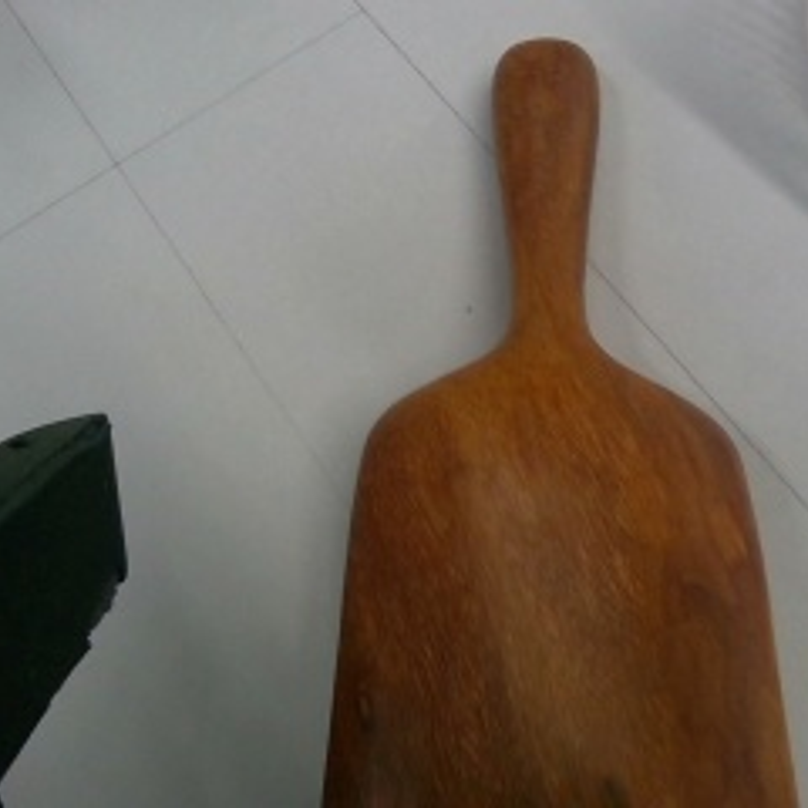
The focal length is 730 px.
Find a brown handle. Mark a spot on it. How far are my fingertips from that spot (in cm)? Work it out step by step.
Where the fingertips would meet: pixel (467, 445), depth ≈ 11.2 cm
Brown handle: pixel (547, 82), depth ≈ 19.7 cm
Forward = object depth − fingertip depth = 19.7 − 11.2 = 8.5 cm
Right of the fingertips ≈ 2.8 cm
Down from the fingertips ≈ -9.3 cm
Total distance = √(forward² + right² + down²) = √(8.5² + 2.8² + (-9.3)²) = 12.9 cm
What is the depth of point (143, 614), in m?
0.186
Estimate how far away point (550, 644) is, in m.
0.130
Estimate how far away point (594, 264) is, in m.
0.203
